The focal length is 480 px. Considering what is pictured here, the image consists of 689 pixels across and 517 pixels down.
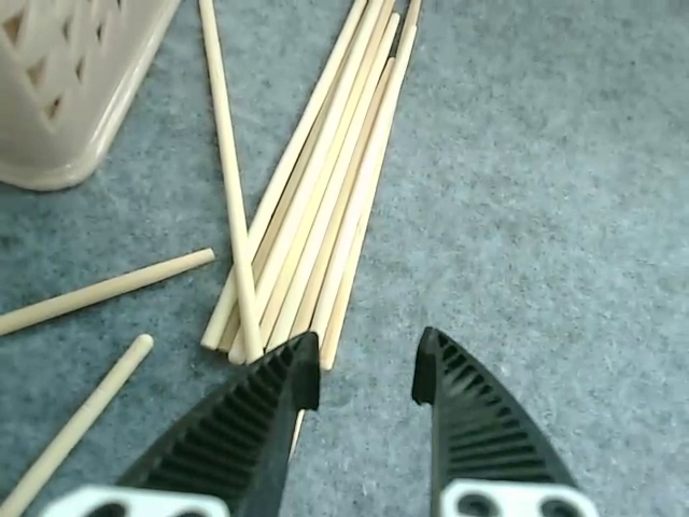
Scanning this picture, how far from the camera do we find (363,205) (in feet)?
0.623

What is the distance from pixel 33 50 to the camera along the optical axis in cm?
12.0

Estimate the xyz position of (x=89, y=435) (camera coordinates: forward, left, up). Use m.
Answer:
(0.139, 0.076, -0.050)

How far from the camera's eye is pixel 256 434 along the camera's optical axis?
3.67 inches

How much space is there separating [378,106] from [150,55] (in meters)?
0.092

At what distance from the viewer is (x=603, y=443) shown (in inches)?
7.27

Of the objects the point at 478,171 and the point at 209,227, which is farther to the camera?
the point at 478,171

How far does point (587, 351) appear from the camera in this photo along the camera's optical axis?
0.645 feet

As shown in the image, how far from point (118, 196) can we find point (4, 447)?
0.081 m

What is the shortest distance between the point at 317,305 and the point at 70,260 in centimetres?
8.0

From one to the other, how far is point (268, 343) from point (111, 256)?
0.058 metres

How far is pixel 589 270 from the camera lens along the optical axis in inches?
8.32

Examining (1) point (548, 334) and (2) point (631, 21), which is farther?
(2) point (631, 21)

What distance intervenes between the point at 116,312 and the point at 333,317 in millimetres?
69

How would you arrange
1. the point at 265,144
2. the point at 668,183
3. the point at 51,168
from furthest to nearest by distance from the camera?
the point at 668,183 → the point at 265,144 → the point at 51,168

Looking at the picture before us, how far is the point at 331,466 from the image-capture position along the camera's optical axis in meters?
0.155

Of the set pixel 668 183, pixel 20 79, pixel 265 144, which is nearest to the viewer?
pixel 20 79

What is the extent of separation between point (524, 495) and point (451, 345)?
4.7cm

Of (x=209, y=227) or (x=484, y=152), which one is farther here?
(x=484, y=152)

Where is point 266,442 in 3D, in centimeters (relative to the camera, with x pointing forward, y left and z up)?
(9.2, 1.7, -3.5)

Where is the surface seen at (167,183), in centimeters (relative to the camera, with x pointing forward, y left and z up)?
(17.1, 6.7, 2.7)

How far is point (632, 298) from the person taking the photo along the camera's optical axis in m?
0.213

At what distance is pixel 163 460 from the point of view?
8.5cm
